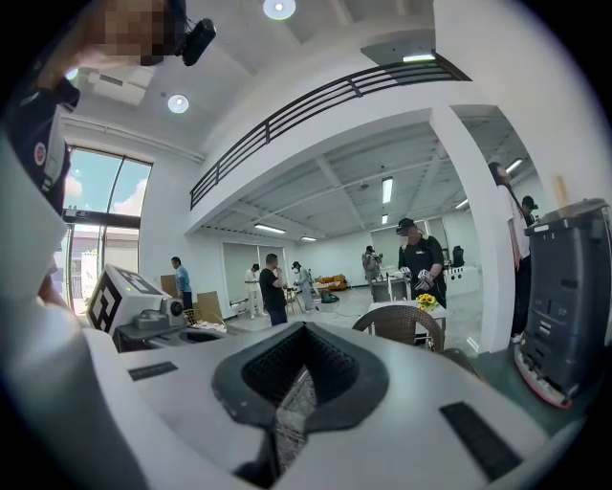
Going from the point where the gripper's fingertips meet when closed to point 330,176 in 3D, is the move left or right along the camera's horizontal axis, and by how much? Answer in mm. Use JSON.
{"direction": "right", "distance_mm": 368}

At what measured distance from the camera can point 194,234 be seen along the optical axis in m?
2.986

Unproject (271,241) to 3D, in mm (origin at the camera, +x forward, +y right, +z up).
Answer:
(5095, -1285, 257)

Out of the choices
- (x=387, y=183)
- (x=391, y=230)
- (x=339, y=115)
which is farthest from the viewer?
(x=391, y=230)

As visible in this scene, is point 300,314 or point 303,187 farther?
point 300,314

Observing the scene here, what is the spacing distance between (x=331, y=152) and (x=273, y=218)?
89.29 inches

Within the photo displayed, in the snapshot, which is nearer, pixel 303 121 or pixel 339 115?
pixel 339 115

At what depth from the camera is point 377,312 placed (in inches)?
34.28

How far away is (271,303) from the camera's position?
1927 mm

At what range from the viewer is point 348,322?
274.4 cm

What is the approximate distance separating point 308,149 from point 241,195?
1.233 m

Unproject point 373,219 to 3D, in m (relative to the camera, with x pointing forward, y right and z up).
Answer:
(4.695, 2.297, 1.010)

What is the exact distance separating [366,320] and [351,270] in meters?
4.362

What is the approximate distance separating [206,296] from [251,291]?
1.161m

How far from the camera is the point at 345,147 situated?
1.705 m

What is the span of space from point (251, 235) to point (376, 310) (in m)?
4.280

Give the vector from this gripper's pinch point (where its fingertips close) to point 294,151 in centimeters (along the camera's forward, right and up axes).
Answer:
(134.1, -13.8, 114.7)

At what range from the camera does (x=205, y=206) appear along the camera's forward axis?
2361 millimetres

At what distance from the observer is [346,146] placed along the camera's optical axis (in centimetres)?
168.5

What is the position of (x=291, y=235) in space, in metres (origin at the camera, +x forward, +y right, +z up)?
(5.093, -0.559, 0.458)

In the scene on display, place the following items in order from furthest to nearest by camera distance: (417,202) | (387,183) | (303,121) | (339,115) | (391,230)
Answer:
(391,230) > (417,202) > (387,183) > (303,121) > (339,115)

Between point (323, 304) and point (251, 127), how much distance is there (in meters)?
4.592

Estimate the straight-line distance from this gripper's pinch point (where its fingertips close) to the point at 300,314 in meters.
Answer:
3.871

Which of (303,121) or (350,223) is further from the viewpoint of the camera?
(350,223)

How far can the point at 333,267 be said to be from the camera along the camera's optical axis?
5.344 metres

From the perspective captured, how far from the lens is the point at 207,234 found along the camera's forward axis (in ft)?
10.767

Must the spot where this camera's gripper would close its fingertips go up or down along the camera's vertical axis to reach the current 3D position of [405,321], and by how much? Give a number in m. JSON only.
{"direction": "down", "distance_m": 0.401}
